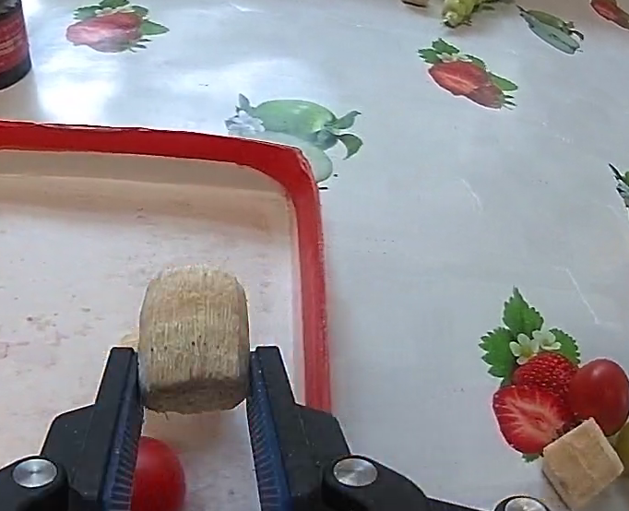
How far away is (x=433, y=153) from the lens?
1.106ft

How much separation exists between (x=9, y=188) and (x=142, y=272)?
0.089m

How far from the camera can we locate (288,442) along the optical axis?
0.306ft

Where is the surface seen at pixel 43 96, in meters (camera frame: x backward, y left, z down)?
(-0.313, 0.165, -0.099)

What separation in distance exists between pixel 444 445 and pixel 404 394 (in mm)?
28

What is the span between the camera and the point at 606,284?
0.296 metres

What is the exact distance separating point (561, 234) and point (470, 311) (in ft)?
0.307

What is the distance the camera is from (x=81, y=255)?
0.785 feet

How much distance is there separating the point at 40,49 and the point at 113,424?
344 millimetres

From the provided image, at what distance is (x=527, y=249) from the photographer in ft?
0.986

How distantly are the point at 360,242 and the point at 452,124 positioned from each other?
132mm

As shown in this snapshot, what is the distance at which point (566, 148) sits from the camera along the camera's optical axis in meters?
0.375

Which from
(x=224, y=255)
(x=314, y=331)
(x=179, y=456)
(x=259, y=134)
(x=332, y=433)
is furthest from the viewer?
(x=259, y=134)

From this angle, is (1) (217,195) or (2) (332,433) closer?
(2) (332,433)

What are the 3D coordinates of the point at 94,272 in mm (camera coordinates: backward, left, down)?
(-235, 95, 8)

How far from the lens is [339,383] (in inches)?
8.98

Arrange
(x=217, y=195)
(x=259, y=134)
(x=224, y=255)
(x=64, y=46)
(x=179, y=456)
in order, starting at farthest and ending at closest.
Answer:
(x=64, y=46), (x=259, y=134), (x=217, y=195), (x=224, y=255), (x=179, y=456)

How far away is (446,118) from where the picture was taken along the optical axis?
1.198 feet

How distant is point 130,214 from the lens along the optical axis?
10.23 inches

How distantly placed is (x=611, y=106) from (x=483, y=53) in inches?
4.95

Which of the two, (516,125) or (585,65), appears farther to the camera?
(585,65)

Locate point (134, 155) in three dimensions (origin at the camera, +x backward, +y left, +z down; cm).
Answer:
(-26.5, 8.8, -4.9)
